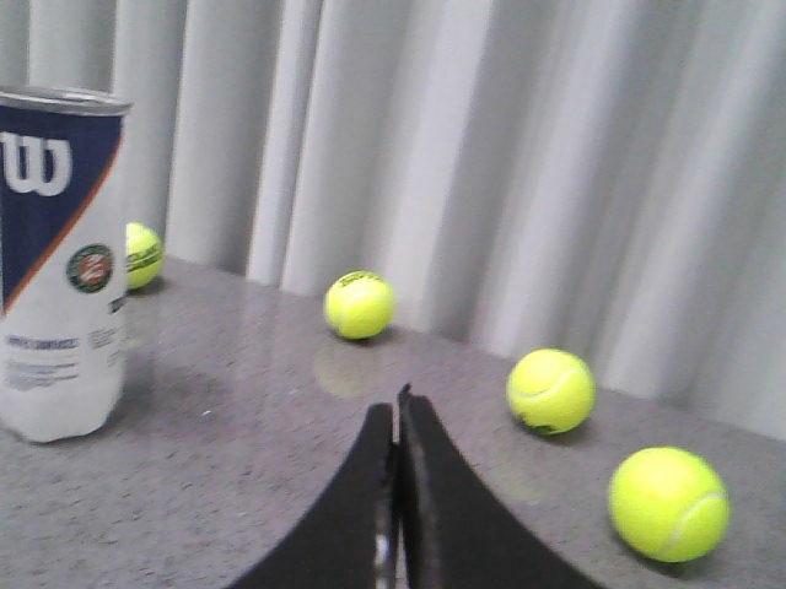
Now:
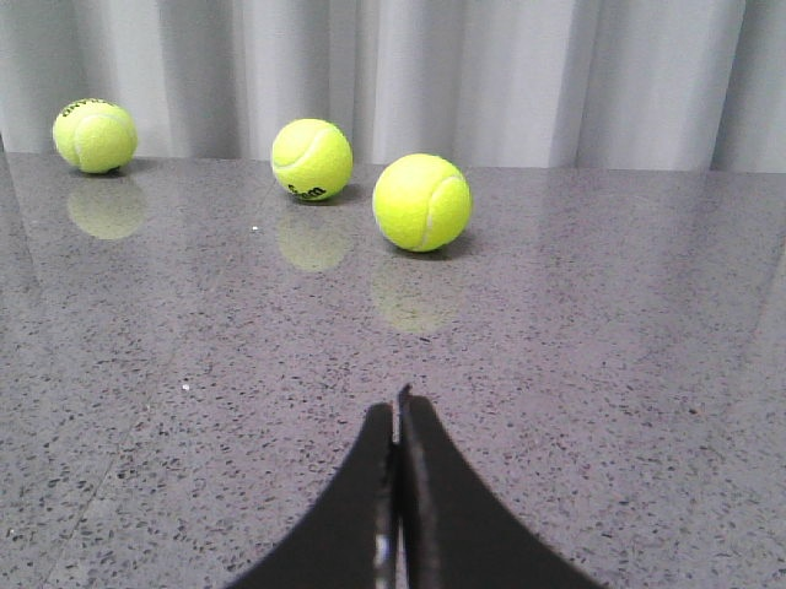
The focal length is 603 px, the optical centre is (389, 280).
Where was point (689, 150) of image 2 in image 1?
out of view
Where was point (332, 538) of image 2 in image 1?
on the gripper
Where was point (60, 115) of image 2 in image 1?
[337, 285]
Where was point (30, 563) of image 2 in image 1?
out of view
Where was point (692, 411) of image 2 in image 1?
out of view
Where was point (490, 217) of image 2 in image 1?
[746, 517]
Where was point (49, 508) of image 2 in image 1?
out of view
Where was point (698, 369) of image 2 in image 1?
out of view
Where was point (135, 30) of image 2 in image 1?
[417, 218]
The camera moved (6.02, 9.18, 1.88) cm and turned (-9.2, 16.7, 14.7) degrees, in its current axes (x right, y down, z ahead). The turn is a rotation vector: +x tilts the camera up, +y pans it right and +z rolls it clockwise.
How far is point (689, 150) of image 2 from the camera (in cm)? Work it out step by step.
Match in image 1: out of view, so can't triangulate
Depth ≈ 64.1 cm
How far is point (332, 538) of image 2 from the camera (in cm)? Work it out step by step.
Match in image 1: it moves with the camera, so can't triangulate
Depth ≈ 7.1 cm
